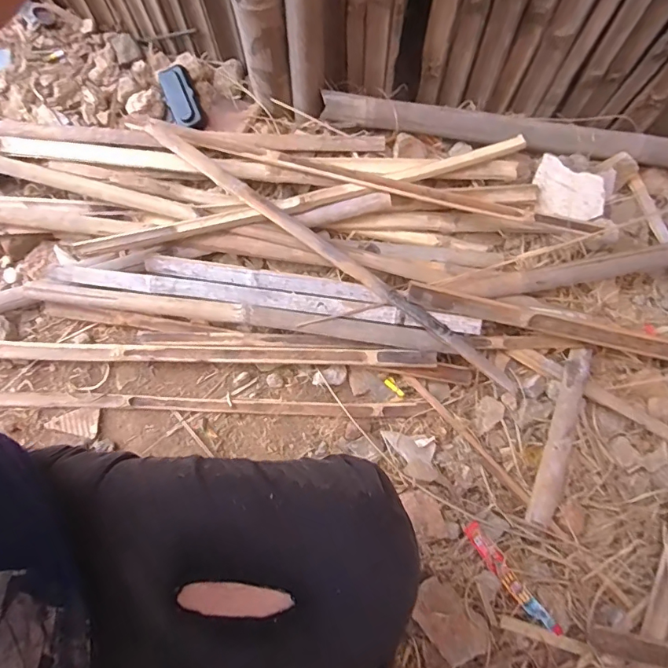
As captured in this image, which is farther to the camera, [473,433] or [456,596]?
[473,433]

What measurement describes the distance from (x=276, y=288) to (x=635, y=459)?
0.597m

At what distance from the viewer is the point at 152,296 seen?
28.31 inches

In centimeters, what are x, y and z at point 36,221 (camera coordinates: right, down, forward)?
(-47.5, -18.0, 73.6)

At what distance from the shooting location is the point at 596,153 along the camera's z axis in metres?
0.759

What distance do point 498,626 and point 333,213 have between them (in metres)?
0.639

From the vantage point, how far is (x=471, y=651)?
621mm

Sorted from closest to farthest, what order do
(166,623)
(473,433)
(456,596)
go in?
1. (166,623)
2. (456,596)
3. (473,433)

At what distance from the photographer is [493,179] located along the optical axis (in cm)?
74.8

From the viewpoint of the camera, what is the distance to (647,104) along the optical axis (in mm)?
726

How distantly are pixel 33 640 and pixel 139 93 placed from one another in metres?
0.813

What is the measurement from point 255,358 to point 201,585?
1.461ft

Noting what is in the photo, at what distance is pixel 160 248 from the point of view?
737mm

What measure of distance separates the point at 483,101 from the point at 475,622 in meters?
0.789

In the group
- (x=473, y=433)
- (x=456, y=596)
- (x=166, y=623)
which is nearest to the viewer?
(x=166, y=623)

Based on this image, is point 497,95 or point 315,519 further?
point 497,95

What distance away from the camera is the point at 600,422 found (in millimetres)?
720

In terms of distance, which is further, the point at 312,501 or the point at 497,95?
the point at 497,95

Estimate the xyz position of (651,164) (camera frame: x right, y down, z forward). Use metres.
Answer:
(0.519, -0.278, 0.768)

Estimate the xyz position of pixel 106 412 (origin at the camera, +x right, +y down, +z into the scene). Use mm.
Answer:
(-372, 129, 755)

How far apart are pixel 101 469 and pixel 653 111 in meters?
0.912

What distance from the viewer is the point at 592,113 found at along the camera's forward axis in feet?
2.464

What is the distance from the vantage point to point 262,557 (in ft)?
1.000
